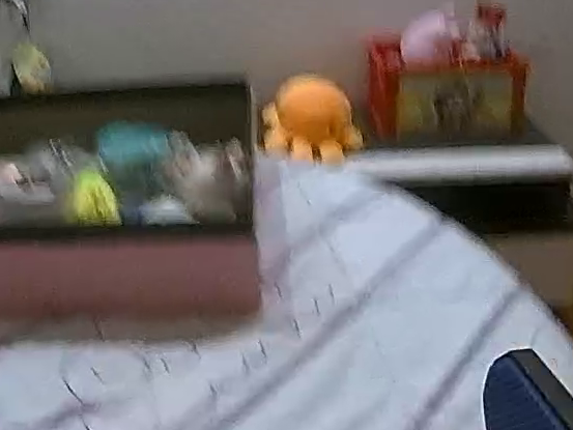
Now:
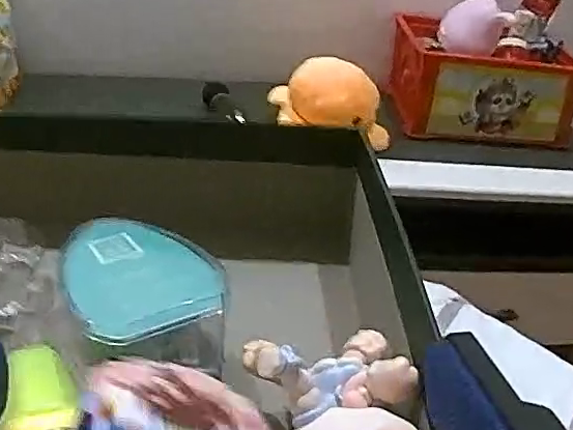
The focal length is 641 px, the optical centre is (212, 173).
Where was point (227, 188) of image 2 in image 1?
[179, 115]
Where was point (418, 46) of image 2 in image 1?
[381, 64]
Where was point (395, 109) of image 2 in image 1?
[371, 119]
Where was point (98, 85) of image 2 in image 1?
hidden
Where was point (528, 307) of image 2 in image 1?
hidden
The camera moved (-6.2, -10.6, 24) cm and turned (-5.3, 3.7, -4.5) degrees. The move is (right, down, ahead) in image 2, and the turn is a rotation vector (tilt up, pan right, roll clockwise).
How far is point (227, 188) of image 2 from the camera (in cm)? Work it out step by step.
Same point in image 1: (179, 115)
Lens distortion: small
Corrected for the turn = (179, 115) rotated by (5.3, -3.7, 4.5) degrees = (144, 50)
Disparity in y = 50 - 188 = -138 px
Pixels from centre = 50 - 173 = -123 px
Depth = (focal length * move down - pixels from centre * move ahead) / disparity = (641 * (-10.6) - (-123) * 24) / (-138) = (-6794.6 - (-2952)) / (-138) = -3842.6 / (-138) = 27.8 cm
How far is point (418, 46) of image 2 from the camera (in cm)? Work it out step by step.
Same point in image 1: (381, 64)
Lens distortion: too large to triangulate
Depth by eye ~ 102.1 cm
